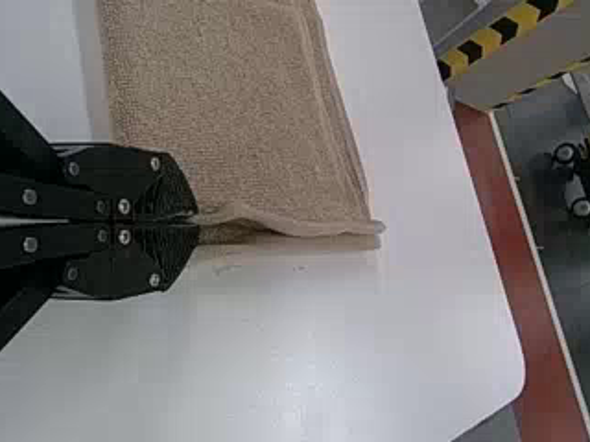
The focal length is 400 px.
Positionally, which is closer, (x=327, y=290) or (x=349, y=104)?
(x=327, y=290)

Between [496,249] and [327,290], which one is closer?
[327,290]

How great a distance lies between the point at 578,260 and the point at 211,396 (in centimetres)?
379.7

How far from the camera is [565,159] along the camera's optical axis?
11.123 ft

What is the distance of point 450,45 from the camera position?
208.1cm

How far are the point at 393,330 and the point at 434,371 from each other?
0.052m

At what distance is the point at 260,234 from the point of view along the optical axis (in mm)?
246

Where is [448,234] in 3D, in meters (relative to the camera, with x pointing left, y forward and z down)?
(-0.149, 0.377, 0.013)

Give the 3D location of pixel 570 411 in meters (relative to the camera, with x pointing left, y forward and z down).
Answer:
(-1.617, 2.205, 1.123)

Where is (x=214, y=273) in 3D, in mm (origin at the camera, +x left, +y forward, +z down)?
(43, 220, 28)

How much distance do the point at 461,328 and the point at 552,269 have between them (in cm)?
290.4

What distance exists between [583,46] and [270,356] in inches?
105.05

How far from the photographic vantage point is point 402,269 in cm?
31.7

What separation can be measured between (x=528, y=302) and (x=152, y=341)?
258.3 centimetres

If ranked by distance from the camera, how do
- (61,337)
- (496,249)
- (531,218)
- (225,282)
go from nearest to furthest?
(61,337) < (225,282) < (496,249) < (531,218)

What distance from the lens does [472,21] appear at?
195.5 cm

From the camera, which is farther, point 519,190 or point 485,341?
point 519,190

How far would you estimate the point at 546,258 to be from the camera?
270.7 centimetres

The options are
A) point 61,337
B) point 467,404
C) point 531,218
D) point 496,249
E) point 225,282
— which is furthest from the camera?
point 531,218

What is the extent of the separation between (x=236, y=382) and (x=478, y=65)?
242.5 cm

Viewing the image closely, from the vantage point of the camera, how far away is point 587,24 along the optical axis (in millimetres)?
1896

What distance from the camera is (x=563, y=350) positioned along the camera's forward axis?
7.883 feet

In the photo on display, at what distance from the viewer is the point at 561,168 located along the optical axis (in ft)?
11.997
